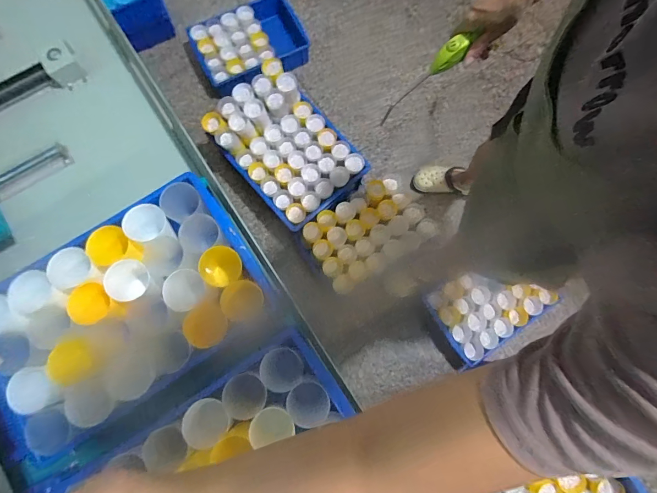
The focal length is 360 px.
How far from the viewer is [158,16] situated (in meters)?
1.308

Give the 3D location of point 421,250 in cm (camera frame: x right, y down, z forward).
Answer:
(28.9, 1.3, 111.6)

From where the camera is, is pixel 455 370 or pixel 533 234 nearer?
pixel 533 234

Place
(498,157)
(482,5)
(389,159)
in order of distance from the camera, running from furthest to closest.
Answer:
(389,159), (498,157), (482,5)

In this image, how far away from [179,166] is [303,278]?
57.3 centimetres

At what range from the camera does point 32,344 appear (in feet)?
1.709

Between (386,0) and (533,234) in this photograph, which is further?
(386,0)

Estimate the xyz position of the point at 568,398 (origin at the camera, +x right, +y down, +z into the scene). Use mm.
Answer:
(120, 76, 179)

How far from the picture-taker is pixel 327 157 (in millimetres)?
1172

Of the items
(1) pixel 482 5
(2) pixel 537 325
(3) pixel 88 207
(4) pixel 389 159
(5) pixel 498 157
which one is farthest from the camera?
(4) pixel 389 159

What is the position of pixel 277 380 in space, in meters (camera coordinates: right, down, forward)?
(-0.076, 0.199, 0.532)

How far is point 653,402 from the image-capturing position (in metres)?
0.153

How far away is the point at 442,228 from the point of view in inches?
43.72

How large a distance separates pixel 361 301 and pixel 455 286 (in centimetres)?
32.7

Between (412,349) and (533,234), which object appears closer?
(533,234)

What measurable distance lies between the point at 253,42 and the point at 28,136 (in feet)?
2.834

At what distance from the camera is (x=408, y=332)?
1276mm

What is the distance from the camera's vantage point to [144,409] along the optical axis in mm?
517

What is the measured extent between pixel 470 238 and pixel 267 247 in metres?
0.693

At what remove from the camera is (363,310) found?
1.270 m

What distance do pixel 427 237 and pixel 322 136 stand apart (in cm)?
47.2

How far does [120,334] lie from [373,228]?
30.68 inches

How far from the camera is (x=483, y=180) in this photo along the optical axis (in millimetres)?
1091
